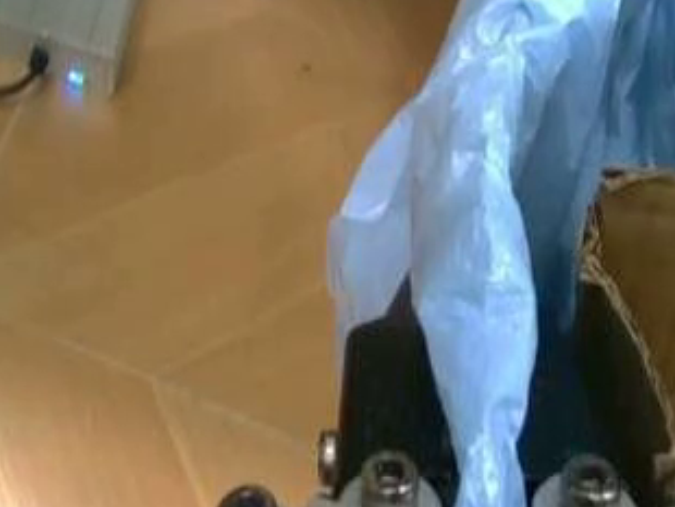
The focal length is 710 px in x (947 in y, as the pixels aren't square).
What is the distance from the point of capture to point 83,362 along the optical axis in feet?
2.210

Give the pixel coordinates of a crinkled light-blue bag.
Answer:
[538,107]

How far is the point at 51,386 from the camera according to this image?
0.658 m

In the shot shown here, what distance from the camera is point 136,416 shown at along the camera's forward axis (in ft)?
2.193

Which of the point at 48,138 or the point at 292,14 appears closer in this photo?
the point at 48,138

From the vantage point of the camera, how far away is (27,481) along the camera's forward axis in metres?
0.623

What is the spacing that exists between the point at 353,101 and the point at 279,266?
0.208 m

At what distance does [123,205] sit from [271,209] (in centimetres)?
15.4

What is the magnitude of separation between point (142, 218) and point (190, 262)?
5.9 centimetres

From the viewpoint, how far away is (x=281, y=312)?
0.750m

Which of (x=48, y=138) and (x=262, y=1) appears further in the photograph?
(x=262, y=1)

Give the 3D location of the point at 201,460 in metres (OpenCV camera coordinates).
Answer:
(-0.126, 0.147, 0.670)

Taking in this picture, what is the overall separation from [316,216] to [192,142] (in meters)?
0.148

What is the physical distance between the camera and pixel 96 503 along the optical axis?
2.072ft

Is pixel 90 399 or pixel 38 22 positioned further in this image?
pixel 38 22

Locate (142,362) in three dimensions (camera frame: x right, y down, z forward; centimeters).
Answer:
(-18.4, 7.9, 68.9)

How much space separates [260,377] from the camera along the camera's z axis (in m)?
0.717

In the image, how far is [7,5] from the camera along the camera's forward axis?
746mm
